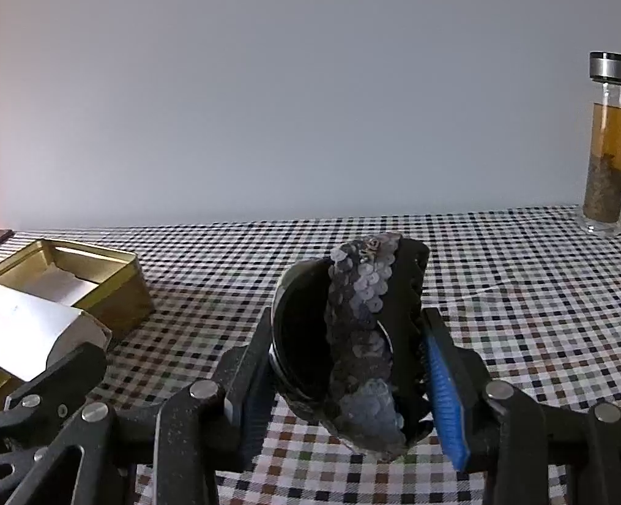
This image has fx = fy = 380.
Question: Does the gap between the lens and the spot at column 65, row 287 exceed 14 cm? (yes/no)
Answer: Yes.

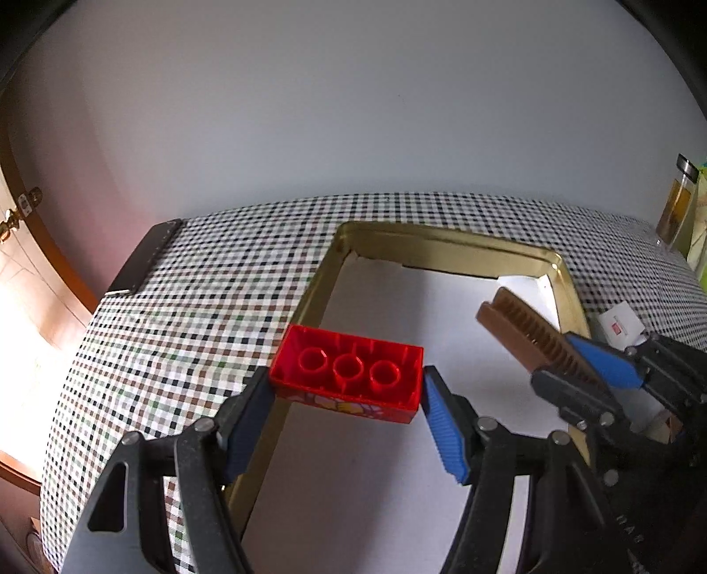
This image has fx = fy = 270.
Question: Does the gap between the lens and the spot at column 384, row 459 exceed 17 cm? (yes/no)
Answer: No.

